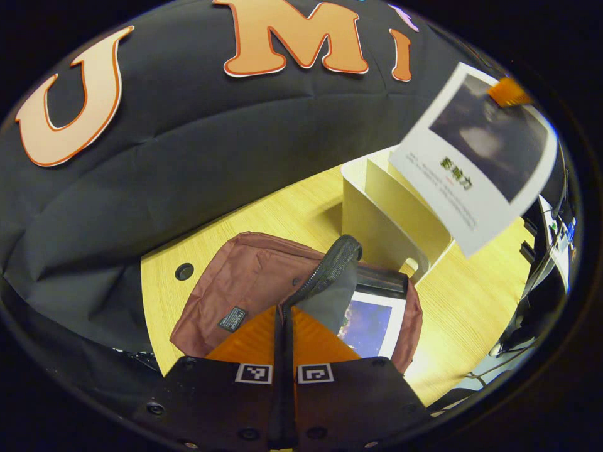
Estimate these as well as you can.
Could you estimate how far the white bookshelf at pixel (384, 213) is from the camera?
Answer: In camera coordinates, the white bookshelf at pixel (384, 213) has a depth of 28.9 centimeters.
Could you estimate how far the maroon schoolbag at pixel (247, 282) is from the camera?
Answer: In camera coordinates, the maroon schoolbag at pixel (247, 282) has a depth of 30.8 centimeters.
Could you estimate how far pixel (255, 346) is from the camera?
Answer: In camera coordinates, pixel (255, 346) has a depth of 8.4 centimeters.
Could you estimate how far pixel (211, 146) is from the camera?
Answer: In camera coordinates, pixel (211, 146) has a depth of 33.1 centimeters.
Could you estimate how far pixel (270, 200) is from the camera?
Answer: In camera coordinates, pixel (270, 200) has a depth of 57.6 centimeters.
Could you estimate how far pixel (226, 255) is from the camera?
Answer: In camera coordinates, pixel (226, 255) has a depth of 32.3 centimeters.
